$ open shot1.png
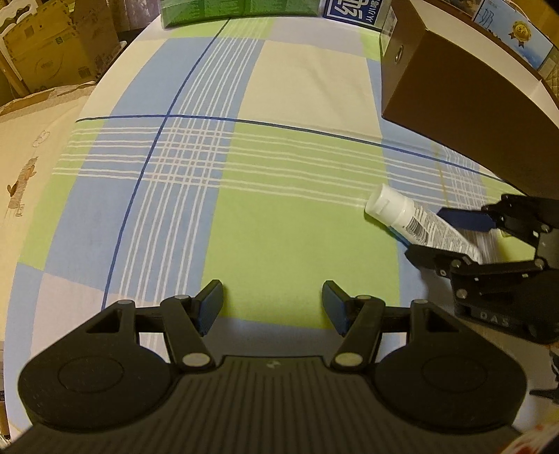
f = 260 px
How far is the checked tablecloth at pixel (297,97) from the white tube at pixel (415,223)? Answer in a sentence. The direct distance between the checked tablecloth at pixel (297,97) and the white tube at pixel (415,223) works out to 17.5 cm.
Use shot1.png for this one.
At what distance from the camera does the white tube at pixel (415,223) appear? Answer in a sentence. From where the picture was taken, the white tube at pixel (415,223) is about 18.3 cm away.
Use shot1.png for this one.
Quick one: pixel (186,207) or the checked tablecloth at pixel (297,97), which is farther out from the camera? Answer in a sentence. Of the checked tablecloth at pixel (297,97) and pixel (186,207), the one with the larger depth is the checked tablecloth at pixel (297,97).
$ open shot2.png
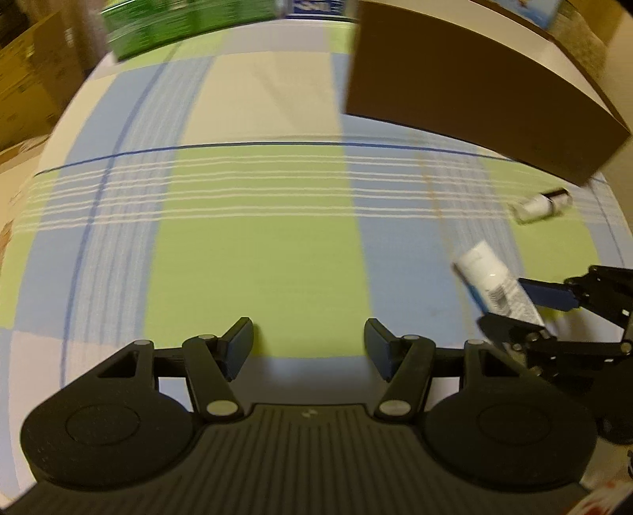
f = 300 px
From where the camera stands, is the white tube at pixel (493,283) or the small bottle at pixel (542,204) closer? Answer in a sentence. Between the white tube at pixel (493,283) and the small bottle at pixel (542,204), the one that comes first in depth is the white tube.
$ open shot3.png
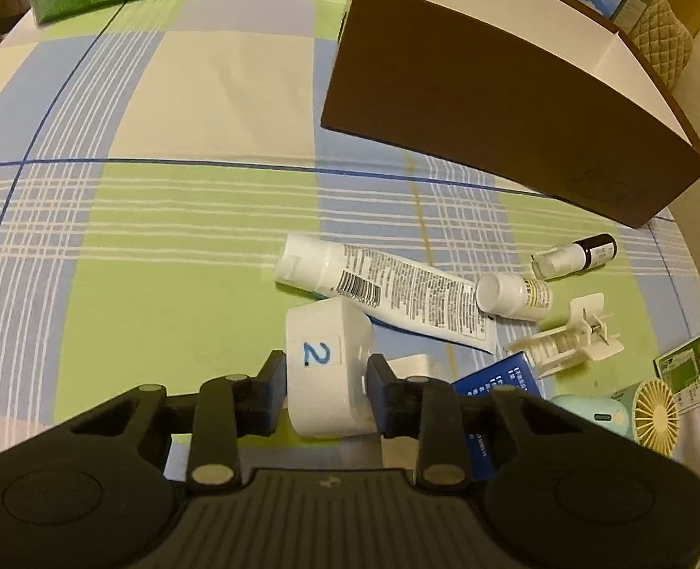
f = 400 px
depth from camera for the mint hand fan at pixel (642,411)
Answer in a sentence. The camera is separated from the mint hand fan at pixel (642,411) by 20.0 cm.
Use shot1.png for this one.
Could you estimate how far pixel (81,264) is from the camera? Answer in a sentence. In camera coordinates, pixel (81,264) has a depth of 16.8 cm.
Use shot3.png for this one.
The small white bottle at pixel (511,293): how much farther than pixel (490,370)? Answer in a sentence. Taking pixel (490,370) as the reference, the small white bottle at pixel (511,293) is farther away by 6.7 cm.
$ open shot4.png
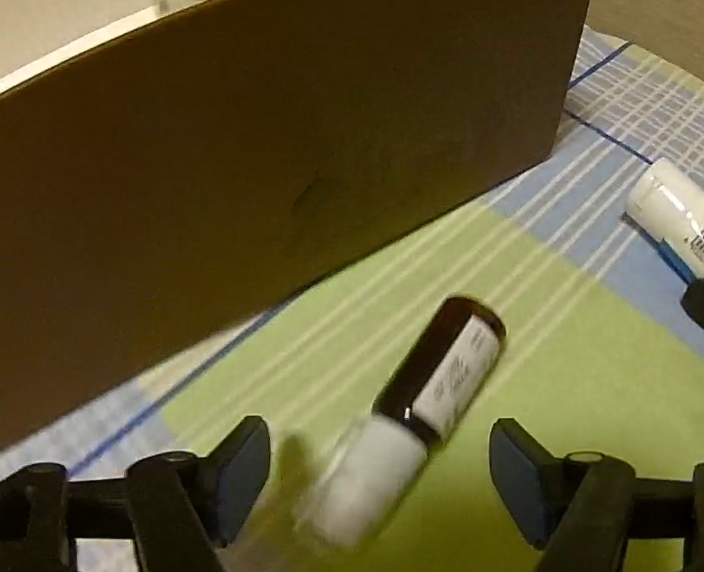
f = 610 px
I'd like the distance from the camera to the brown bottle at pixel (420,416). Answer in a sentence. Relative to the camera, the brown bottle at pixel (420,416) sits at a depth of 16.8 cm.
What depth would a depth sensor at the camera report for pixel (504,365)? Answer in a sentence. Pixel (504,365) appears at a camera distance of 19.9 cm.
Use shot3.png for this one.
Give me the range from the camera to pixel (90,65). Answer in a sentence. Pixel (90,65) lies at roughly 25.6 cm from the camera.
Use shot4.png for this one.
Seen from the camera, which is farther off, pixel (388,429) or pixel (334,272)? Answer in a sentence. Ranking pixel (388,429) and pixel (334,272) by depth, the farther comes out as pixel (334,272).
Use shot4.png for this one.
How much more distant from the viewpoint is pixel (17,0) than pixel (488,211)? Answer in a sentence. Relative to the camera, pixel (17,0) is deeper than pixel (488,211) by 4.9 cm.
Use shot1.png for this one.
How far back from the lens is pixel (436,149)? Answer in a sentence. The distance from the camera to pixel (436,149) comes out to 24.8 cm.
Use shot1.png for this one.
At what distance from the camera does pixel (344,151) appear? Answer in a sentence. The z-distance from the camera to pixel (344,151) is 23.2 cm.
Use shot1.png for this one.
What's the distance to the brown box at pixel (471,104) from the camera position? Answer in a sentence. The depth of the brown box at pixel (471,104) is 18.6 cm.
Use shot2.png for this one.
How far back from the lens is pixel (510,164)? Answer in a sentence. The distance from the camera to pixel (510,164) comes out to 25.9 cm.
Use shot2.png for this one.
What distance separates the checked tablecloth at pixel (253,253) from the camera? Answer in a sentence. In camera coordinates, the checked tablecloth at pixel (253,253) has a depth of 19.9 cm.
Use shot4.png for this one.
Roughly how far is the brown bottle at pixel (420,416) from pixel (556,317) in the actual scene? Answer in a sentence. The direct distance between the brown bottle at pixel (420,416) and pixel (556,317) works out to 7.1 cm.
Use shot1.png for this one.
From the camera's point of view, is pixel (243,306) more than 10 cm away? yep
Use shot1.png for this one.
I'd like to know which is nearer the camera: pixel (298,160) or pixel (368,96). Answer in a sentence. In the comparison between pixel (298,160) and pixel (368,96), the closer to the camera is pixel (298,160).
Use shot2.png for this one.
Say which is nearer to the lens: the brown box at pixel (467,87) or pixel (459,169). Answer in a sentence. The brown box at pixel (467,87) and pixel (459,169) differ in depth, and the closer of them is the brown box at pixel (467,87).
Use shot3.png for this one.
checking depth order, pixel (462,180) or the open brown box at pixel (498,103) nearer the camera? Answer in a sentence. Of the open brown box at pixel (498,103) and pixel (462,180), the one nearer the lens is the open brown box at pixel (498,103).
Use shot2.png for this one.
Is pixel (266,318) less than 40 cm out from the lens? yep
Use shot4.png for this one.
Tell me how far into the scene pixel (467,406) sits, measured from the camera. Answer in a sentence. Pixel (467,406) lies at roughly 19.1 cm from the camera.
